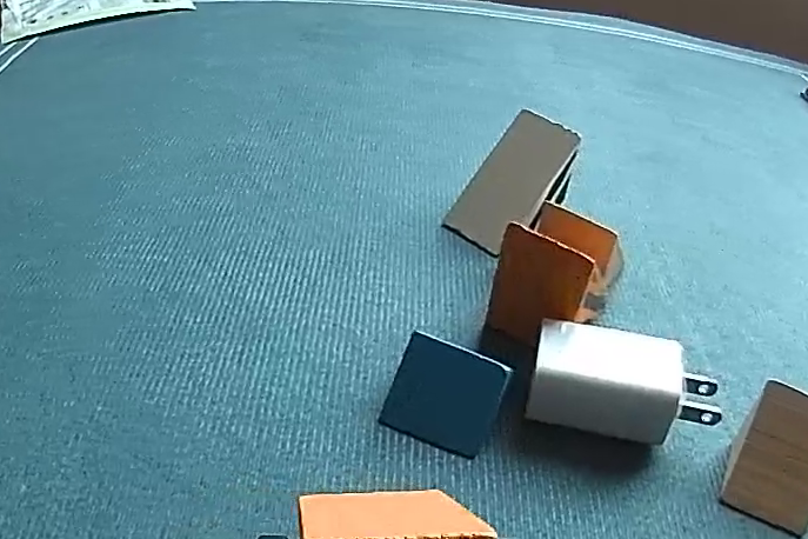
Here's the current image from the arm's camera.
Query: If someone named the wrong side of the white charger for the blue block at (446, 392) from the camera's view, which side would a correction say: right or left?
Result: left
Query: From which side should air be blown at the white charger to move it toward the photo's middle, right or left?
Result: right
